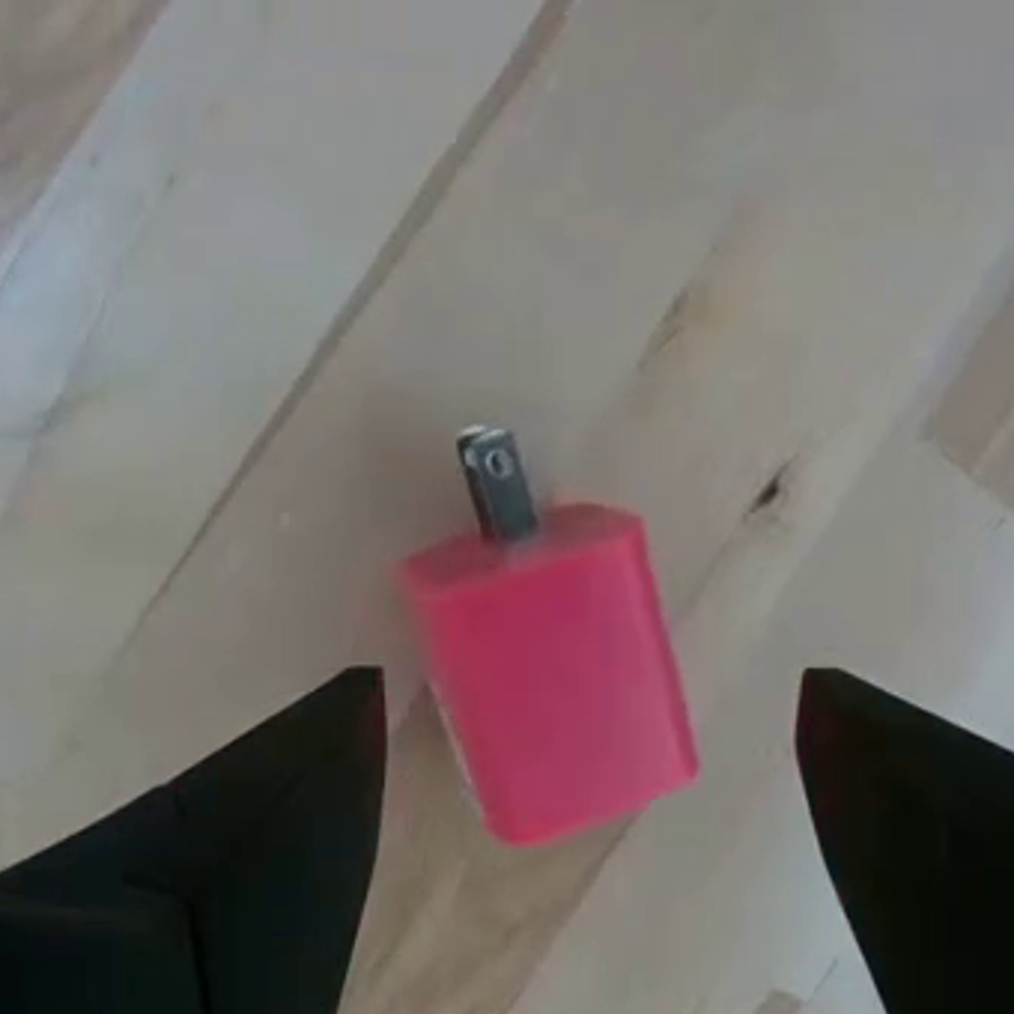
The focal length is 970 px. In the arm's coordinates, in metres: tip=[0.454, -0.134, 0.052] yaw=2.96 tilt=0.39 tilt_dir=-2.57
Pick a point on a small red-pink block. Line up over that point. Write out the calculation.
Small red-pink block: pixel (550, 684)
Where the gripper would land: (543, 678)
Offset right in the picture: about 0.001 m
Offset up in the picture: about -0.001 m
Picture right, in the arm's axes = (cos(yaw), sin(yaw)) = (cos(2.96), sin(2.96)) = (-0.984, 0.181)
Picture up, in the arm's axes = (-sin(yaw), cos(yaw)) = (-0.181, -0.984)
Move = offset right * picture right + offset up * picture up = 0.001 * (-0.984, 0.181) + (-0.001) * (-0.181, -0.984) = (-0.001, 0.001) m
New position = tip + move = (0.454, -0.134) + (-0.001, 0.001) = (0.453, -0.133) m
Length of the move = sqrt((-0.001)^2 + 0.001^2) = 0.001 m
Lined up before moving (within 0.02 m)? 0.001 < 0.02, so yes
